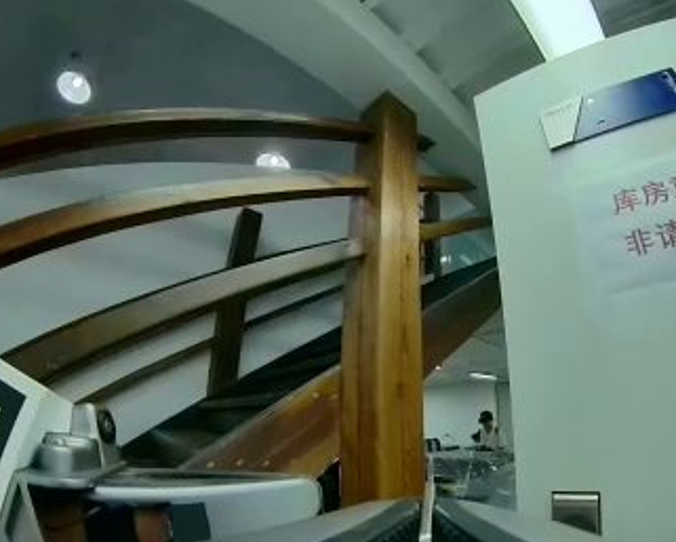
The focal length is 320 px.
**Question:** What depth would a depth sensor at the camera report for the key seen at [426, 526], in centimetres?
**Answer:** 7.8 centimetres

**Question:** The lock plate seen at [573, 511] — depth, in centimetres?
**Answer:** 26.4 centimetres

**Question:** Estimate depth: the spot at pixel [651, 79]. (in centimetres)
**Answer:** 37.7 centimetres

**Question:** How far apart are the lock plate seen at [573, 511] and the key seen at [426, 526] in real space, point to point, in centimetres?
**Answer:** 40.8 centimetres

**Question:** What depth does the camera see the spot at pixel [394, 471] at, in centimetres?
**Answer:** 58.8 centimetres

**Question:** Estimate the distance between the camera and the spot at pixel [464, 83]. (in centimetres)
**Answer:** 122.8 centimetres

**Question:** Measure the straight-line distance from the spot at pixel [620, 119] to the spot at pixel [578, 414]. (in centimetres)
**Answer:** 51.5 centimetres

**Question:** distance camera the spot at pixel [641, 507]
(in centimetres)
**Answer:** 20.2 centimetres

